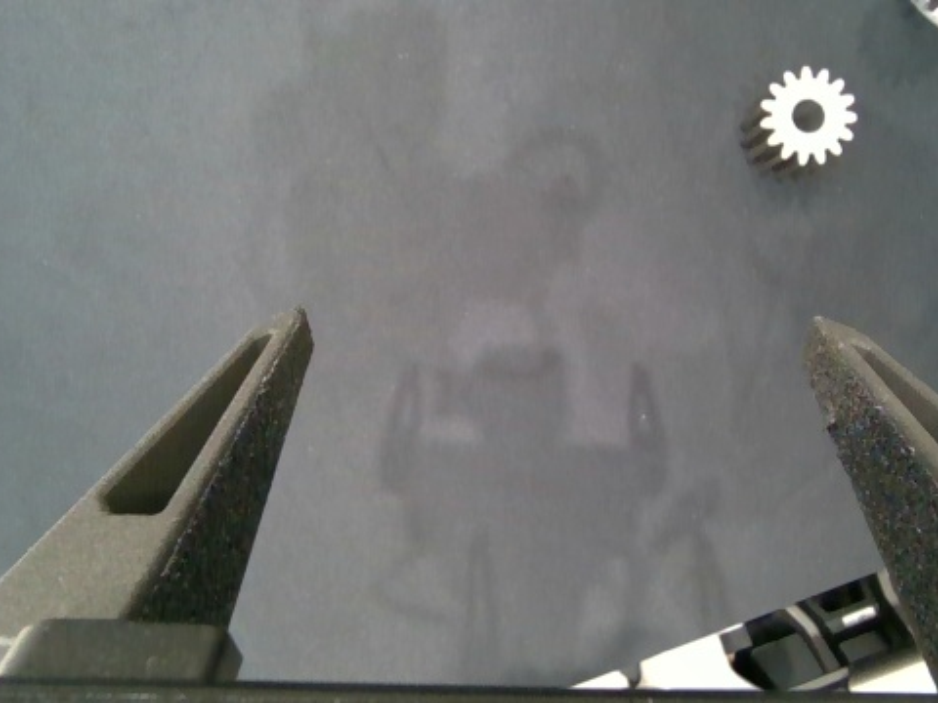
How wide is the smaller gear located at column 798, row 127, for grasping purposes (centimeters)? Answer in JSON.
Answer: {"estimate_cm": 4.0}
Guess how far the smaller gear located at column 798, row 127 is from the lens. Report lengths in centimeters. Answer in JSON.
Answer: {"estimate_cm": 29.4}
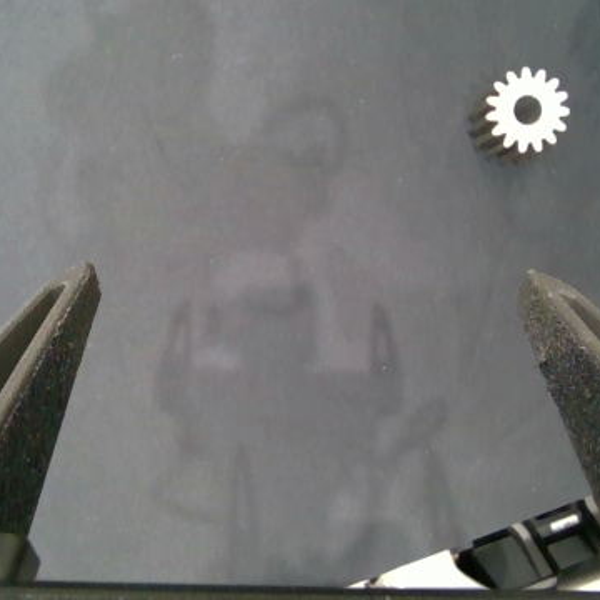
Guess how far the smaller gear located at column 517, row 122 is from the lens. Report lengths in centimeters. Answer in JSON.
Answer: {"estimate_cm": 27.4}
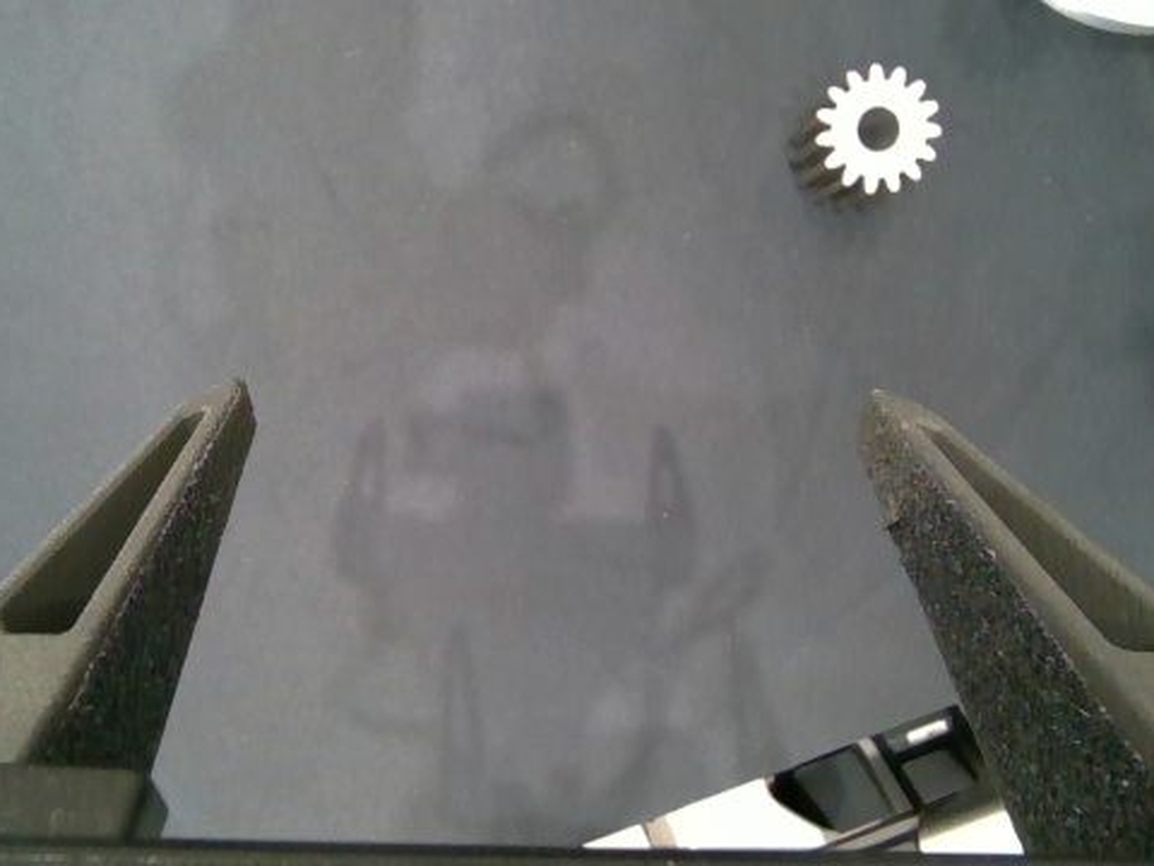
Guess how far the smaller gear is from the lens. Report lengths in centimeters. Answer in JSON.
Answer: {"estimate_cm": 27.9}
